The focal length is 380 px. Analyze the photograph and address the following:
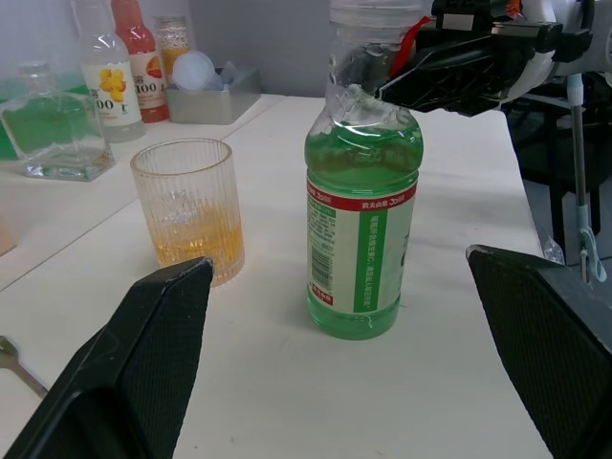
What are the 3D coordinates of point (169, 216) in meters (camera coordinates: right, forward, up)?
(-0.089, 0.250, 0.008)

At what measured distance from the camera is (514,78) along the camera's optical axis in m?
0.192

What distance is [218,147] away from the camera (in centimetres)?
28.2

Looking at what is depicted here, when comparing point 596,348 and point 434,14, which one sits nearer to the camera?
point 596,348

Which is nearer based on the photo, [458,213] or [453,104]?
[453,104]

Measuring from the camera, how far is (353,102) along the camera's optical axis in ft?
0.607

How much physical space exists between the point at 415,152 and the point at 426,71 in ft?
0.129

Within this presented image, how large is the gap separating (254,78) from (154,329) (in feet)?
2.331

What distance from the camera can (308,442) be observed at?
18.4 centimetres

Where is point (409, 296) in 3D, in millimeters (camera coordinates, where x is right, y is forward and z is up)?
(76, 268, -49)

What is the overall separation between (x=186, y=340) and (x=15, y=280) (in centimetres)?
29.7

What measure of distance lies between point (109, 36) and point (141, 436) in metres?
0.571

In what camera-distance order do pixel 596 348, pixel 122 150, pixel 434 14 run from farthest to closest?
pixel 122 150 > pixel 434 14 > pixel 596 348

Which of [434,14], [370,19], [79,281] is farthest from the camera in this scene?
[79,281]

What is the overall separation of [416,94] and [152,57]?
0.534 m

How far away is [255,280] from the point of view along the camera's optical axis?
0.954 feet

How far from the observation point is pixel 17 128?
41.5cm

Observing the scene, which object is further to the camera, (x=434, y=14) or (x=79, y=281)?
(x=79, y=281)

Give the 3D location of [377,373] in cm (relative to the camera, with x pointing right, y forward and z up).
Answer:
(4.2, 21.6, -8.3)

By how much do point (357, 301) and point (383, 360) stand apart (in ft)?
0.125

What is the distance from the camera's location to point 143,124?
1.851ft

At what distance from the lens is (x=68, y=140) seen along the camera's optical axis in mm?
415

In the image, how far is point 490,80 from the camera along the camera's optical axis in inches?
7.50
